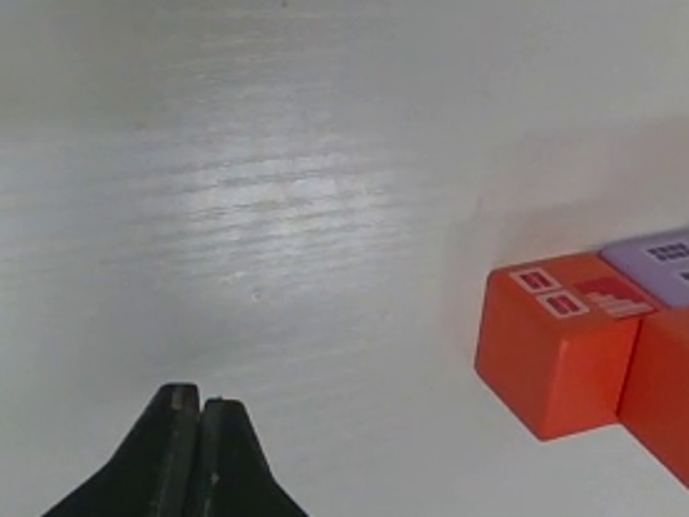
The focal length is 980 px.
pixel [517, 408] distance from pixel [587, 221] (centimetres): 4.8
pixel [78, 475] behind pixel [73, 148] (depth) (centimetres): 3.5
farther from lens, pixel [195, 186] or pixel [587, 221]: pixel [587, 221]
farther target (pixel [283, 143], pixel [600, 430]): pixel [600, 430]
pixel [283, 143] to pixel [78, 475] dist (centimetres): 8.7
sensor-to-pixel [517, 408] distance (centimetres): 23.3
